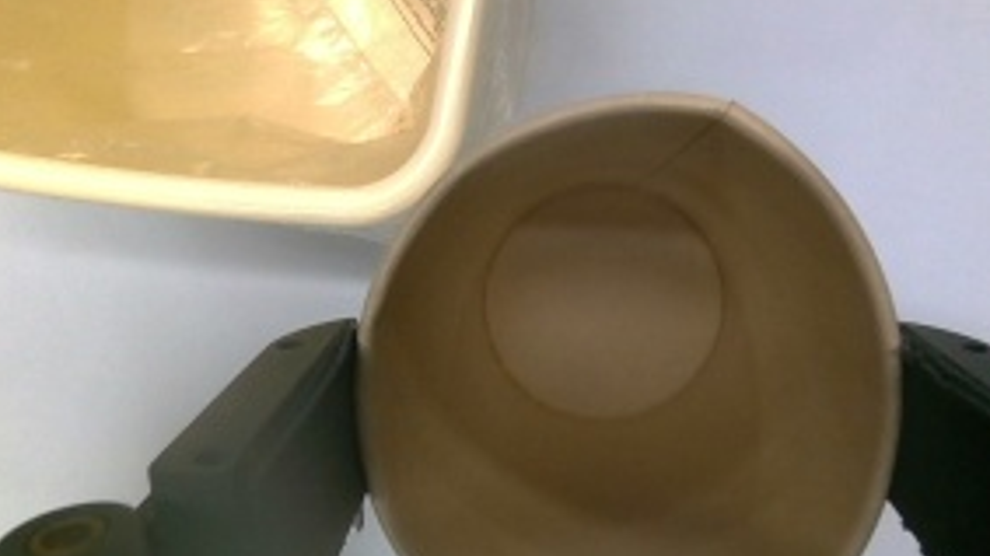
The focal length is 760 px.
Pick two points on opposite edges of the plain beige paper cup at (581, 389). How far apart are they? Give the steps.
Actual size ≈ 6.2 cm
Opposite edges: (358, 389), (897, 389)
Size in the image = 897 − 358 = 539 px
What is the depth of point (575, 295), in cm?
16.3
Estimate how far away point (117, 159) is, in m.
0.189
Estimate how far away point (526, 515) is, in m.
0.119
